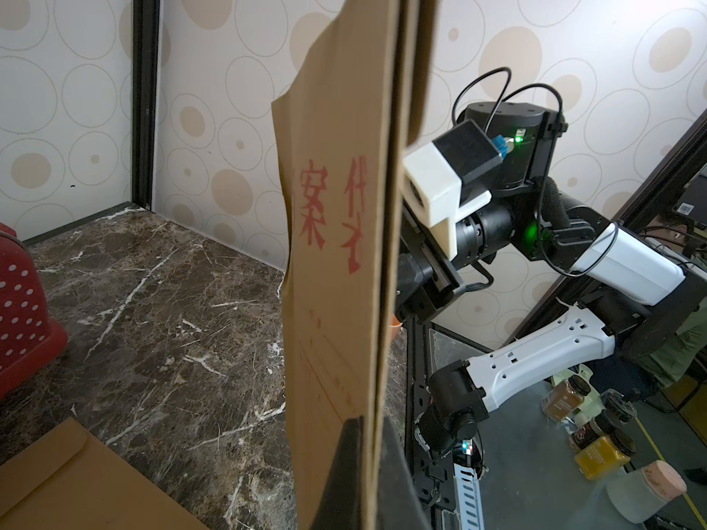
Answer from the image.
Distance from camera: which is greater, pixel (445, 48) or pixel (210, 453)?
Pixel (445, 48)
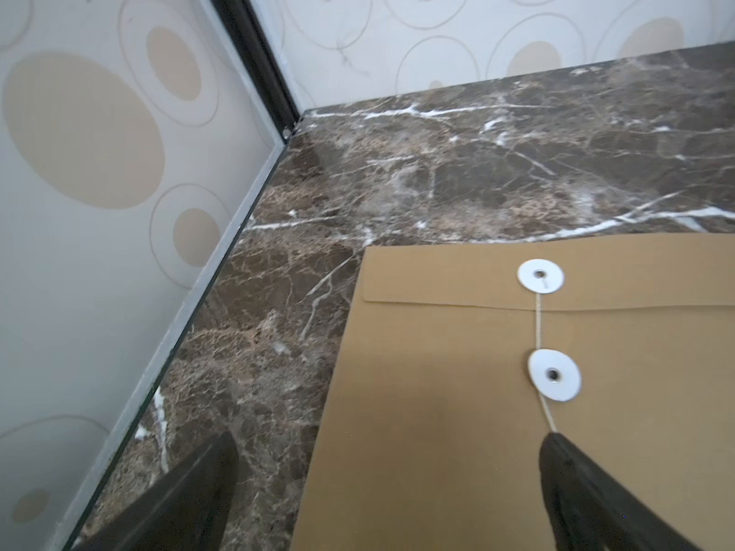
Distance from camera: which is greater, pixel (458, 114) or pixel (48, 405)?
Pixel (458, 114)
